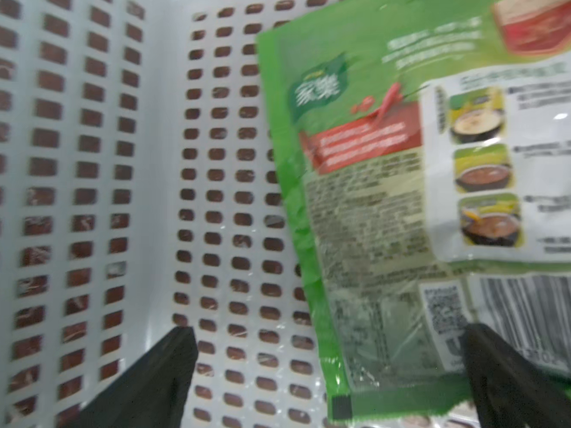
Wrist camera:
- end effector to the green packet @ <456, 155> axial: 26 mm
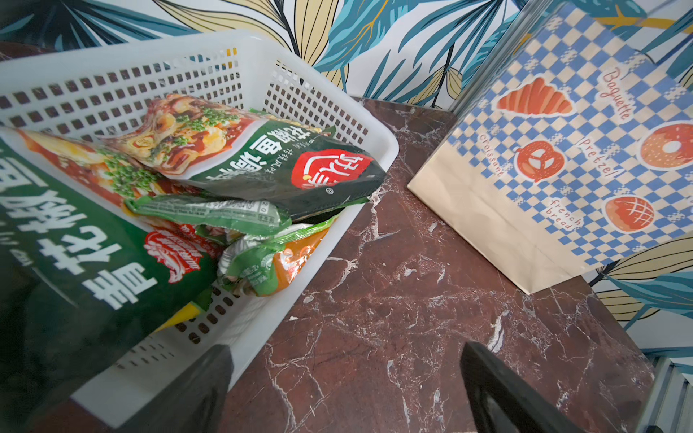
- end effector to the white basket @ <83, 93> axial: 172 mm
